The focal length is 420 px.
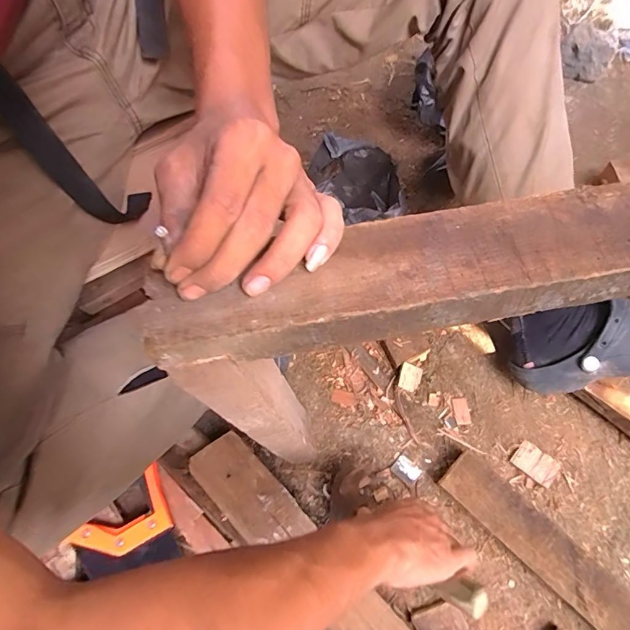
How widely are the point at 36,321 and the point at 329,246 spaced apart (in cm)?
26.0

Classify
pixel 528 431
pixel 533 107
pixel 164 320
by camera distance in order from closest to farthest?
pixel 164 320 → pixel 533 107 → pixel 528 431

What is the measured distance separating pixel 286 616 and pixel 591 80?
3.228 ft

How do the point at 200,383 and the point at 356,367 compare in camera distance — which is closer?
the point at 200,383

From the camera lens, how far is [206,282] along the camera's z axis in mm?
213

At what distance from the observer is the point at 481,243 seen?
8.91 inches

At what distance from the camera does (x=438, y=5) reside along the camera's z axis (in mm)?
394

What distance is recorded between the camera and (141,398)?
0.394 m

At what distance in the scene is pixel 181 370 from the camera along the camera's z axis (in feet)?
0.782

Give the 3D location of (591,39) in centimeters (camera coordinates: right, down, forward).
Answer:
(52.0, -51.6, 75.1)

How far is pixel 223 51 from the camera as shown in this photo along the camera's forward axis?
0.917 feet

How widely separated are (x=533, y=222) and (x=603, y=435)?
468mm

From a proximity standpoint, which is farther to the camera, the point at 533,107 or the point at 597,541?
the point at 597,541

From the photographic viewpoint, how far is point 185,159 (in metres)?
0.239

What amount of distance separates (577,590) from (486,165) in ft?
1.595

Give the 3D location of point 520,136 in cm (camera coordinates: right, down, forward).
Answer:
(21.5, -18.5, 42.4)

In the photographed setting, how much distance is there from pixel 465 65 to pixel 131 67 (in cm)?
31.5

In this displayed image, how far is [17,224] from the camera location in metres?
0.360

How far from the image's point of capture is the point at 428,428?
58.1 centimetres

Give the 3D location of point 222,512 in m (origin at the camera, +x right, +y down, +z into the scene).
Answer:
(-0.114, 0.250, 0.548)

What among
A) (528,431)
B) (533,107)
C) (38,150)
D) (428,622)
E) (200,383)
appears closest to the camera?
(200,383)

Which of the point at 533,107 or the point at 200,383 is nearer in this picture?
the point at 200,383

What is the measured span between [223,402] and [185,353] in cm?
8.6
